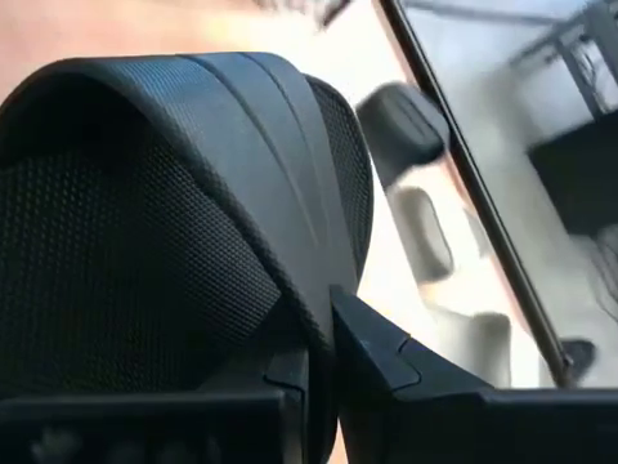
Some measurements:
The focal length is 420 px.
point x=506, y=270 to point x=264, y=334 dist (feet): 1.8
viewer distance to point x=191, y=250 (feet): 0.4
point x=567, y=306 → point x=586, y=241 length (feet): 2.1
point x=528, y=166 to point x=524, y=228 dist (feet): 1.7
greater camera distance (point x=524, y=228, point x=264, y=334): point x=524, y=228
farther of point x=586, y=241 and point x=567, y=306: point x=586, y=241
